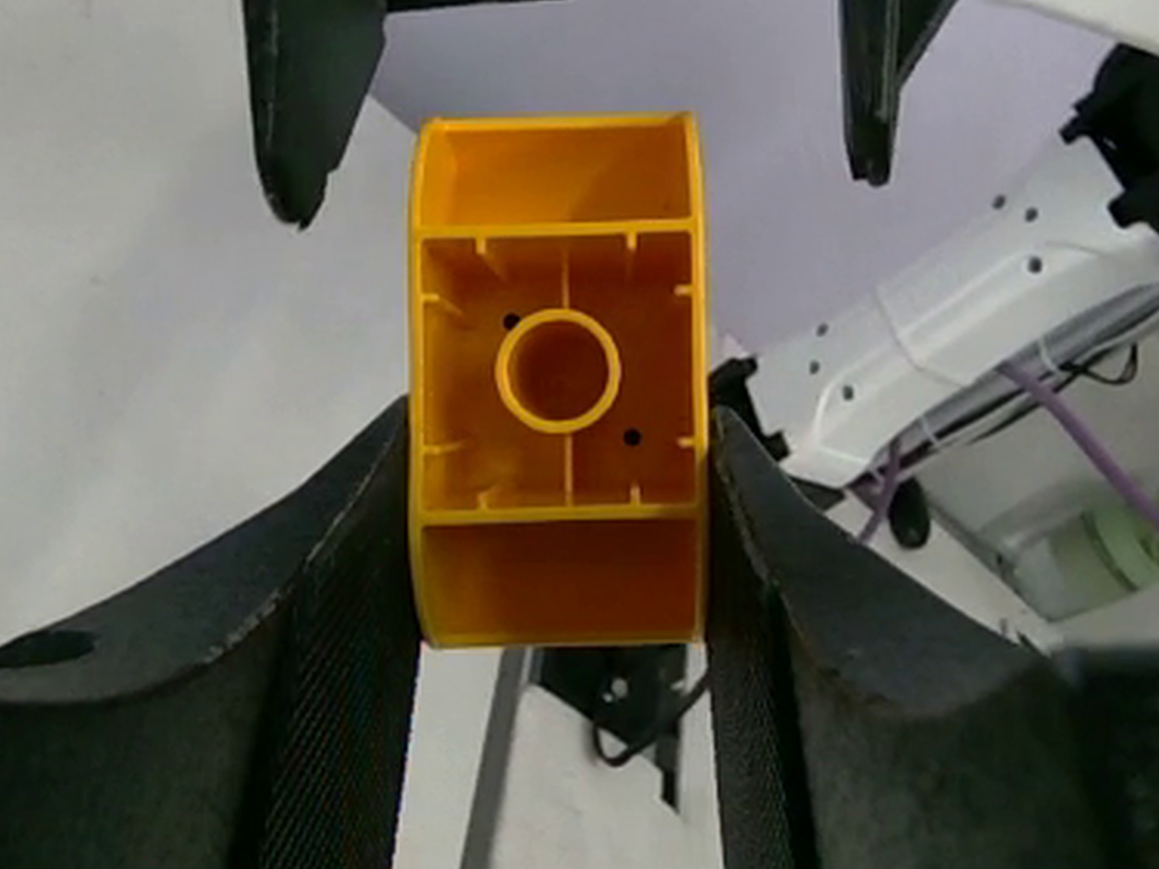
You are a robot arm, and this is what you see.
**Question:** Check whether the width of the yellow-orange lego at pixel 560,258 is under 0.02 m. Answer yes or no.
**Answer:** no

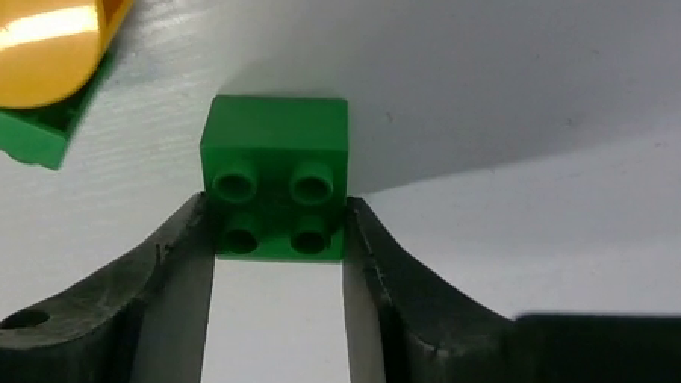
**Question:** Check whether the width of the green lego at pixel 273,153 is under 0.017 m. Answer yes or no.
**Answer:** no

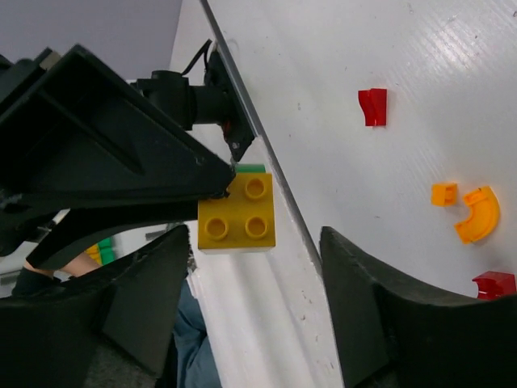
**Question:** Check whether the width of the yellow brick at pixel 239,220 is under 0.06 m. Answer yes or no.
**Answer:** yes

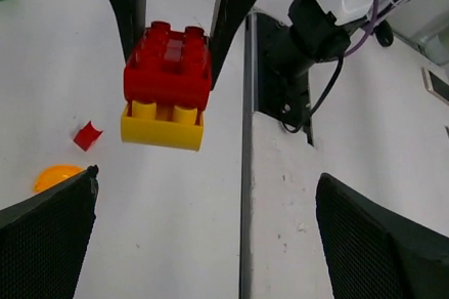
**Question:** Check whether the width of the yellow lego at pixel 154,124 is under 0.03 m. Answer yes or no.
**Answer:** yes

